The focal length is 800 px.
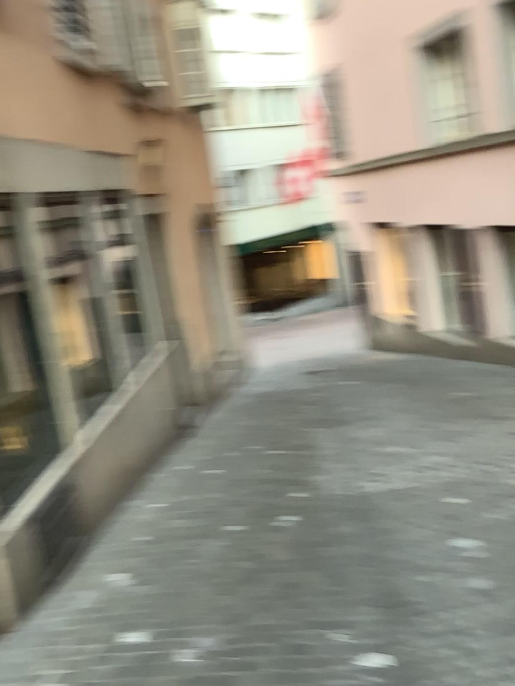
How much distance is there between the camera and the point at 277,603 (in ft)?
12.2

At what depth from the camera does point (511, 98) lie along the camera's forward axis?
11.8ft

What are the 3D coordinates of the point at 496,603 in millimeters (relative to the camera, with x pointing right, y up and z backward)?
(1010, -1104, -3435)

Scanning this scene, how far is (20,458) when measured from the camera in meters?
4.45

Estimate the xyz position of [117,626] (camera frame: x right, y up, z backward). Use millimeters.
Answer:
(-649, -1311, -3680)

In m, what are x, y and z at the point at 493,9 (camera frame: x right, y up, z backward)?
(1.05, 1.49, -3.57)

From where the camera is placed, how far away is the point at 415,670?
3.00 meters

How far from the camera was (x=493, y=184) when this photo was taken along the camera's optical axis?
4.62 m

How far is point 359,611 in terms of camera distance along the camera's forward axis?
3.55 metres

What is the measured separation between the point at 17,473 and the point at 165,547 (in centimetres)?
99

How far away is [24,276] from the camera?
476 cm

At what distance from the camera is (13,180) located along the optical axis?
466 centimetres

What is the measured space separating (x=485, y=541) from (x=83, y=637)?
81.2 inches

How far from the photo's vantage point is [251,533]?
187 inches
